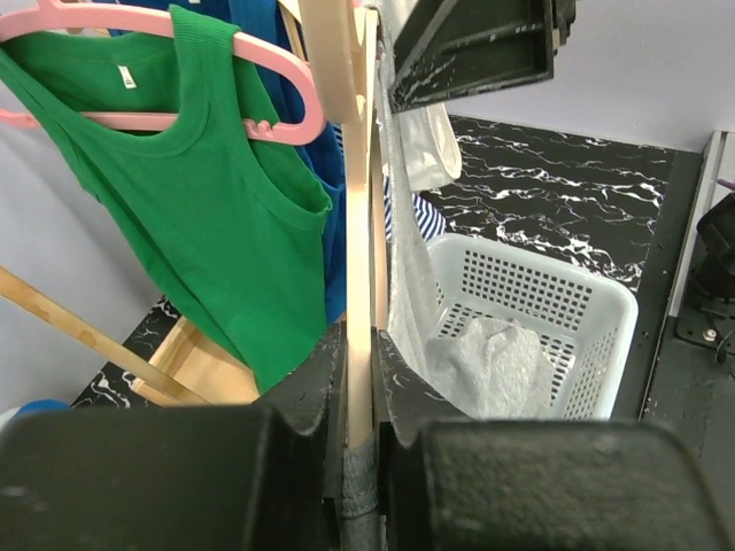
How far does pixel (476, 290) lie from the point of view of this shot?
635 millimeters or so.

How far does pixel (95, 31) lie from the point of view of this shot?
346 millimeters or so.

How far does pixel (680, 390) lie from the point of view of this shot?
531 millimeters or so.

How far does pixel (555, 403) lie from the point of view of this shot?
550 millimeters or so.

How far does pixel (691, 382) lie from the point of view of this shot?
533 millimeters or so.

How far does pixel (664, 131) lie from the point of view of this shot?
765 millimeters or so.

